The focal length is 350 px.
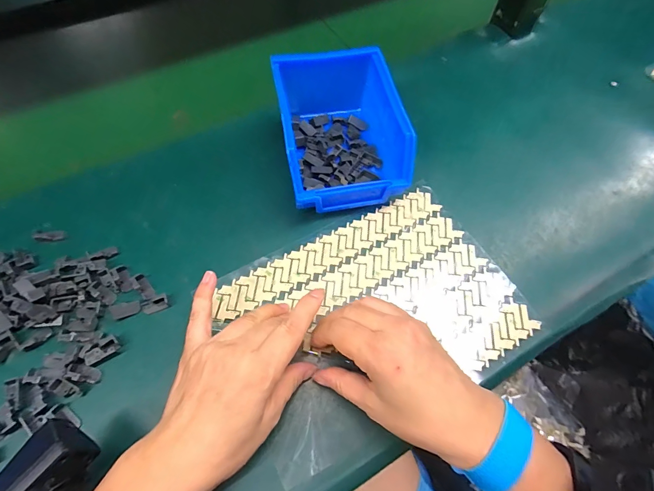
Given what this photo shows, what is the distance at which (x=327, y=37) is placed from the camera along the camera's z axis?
487 mm

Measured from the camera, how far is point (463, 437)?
0.670ft

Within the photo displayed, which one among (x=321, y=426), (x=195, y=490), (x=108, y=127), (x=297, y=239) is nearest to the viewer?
(x=195, y=490)

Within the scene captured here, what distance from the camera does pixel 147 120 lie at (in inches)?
15.49

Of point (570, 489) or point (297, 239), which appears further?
point (297, 239)

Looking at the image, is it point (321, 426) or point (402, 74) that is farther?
point (402, 74)

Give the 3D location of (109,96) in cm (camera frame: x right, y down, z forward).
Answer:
(-25.1, -17.2, 40.8)

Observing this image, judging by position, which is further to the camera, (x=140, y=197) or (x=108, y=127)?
(x=108, y=127)

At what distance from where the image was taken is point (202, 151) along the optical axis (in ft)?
1.25

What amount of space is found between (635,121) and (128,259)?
22.70 inches

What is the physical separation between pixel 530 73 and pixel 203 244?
17.77 inches

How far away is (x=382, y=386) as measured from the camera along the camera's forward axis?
0.699ft

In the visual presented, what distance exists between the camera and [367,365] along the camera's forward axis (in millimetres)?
216

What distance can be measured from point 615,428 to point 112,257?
2.376 ft

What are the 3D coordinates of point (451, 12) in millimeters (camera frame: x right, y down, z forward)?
(174, -325, 495)

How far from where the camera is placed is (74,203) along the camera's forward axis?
0.34 m

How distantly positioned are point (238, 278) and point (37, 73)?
0.46 meters

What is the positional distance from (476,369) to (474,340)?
0.02m

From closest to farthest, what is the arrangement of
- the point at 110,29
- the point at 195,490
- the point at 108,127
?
the point at 195,490, the point at 108,127, the point at 110,29

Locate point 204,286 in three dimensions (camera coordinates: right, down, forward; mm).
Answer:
(-90, 30, 260)

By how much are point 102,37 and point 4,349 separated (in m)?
0.46

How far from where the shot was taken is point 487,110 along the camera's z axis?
0.42m

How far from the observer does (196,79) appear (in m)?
0.45
